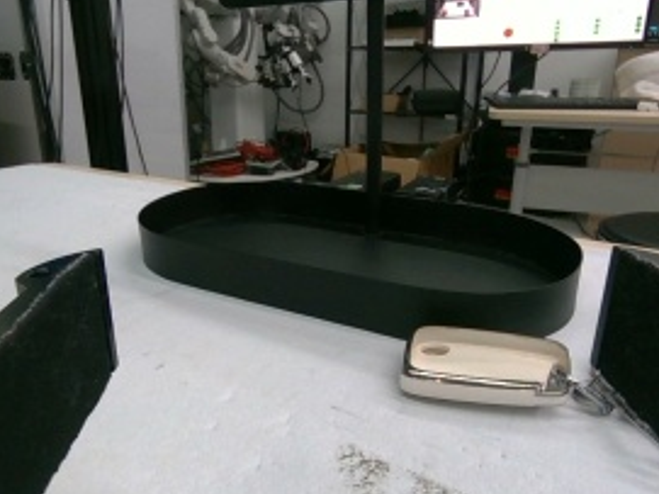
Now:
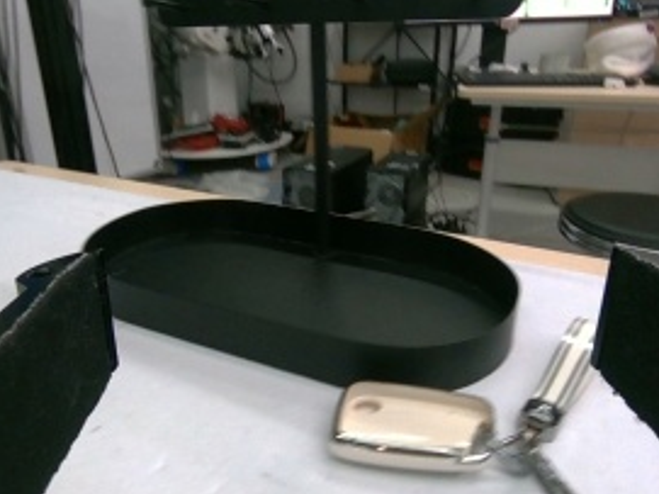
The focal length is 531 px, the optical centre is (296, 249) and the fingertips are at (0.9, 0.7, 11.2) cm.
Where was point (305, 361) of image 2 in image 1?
[365, 315]
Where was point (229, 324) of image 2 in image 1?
[289, 278]
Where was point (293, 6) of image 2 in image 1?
out of view
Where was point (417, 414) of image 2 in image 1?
[488, 356]
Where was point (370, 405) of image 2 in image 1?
[438, 349]
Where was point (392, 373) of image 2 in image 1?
[458, 323]
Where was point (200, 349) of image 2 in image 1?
[257, 306]
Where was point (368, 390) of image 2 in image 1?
[434, 336]
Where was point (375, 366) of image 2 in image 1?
[440, 316]
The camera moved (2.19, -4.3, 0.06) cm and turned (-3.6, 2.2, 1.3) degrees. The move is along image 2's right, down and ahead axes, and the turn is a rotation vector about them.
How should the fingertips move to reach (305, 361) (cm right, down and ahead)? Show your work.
Same point in image 1: (365, 315)
Lens distortion: small
Without the rotation = (365, 315) rotated by (3.6, -2.2, -1.3) degrees = (345, 280)
Shift in y = 280 - 361 = -81 px
Pixels from centre = 280 - 249 = 31 px
Depth = (focal length · move down - pixels from centre · move ahead) / shift = (531 · (-4.3) - 31 · 0.06) / (-81) = (-2283.3 - 1.86) / (-81) = -2285.16 / (-81) = 28.2 cm
Right of the camera = (x - centre x) · depth / focal length = (305 - 296) · 28.2 / 531 = 0.5 cm
Down from the camera = (y - centre y) · depth / focal length = (361 - 249) · 28.2 / 531 = 5.9 cm
Offset = (right, down, depth) - fingertips = (0.5, 5.9, 28.2) - (0.9, 0.7, 11.2) = (-0.4, 5.2, 17.0) cm
Between the fingers? no
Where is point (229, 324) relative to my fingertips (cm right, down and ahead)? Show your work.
Same point in image 1: (289, 278)
Lens distortion: small
Without the rotation = (289, 278) rotated by (3.6, -2.2, -1.3) degrees = (269, 245)
Shift in y = 245 - 324 = -79 px
Pixels from centre = 245 - 249 = -4 px
Depth = (focal length · move down - pixels from centre · move ahead) / shift = (531 · (-4.3) - (-4) · 0.06) / (-79) = (-2283.3 - (-0.24)) / (-79) = -2283.06 / (-79) = 28.9 cm
Right of the camera = (x - centre x) · depth / focal length = (229 - 296) · 28.9 / 531 = -3.6 cm
Down from the camera = (y - centre y) · depth / focal length = (324 - 249) · 28.9 / 531 = 4.1 cm
Offset = (right, down, depth) - fingertips = (-3.6, 4.1, 28.9) - (0.9, 0.7, 11.2) = (-4.5, 3.4, 17.7) cm
Between the fingers? no
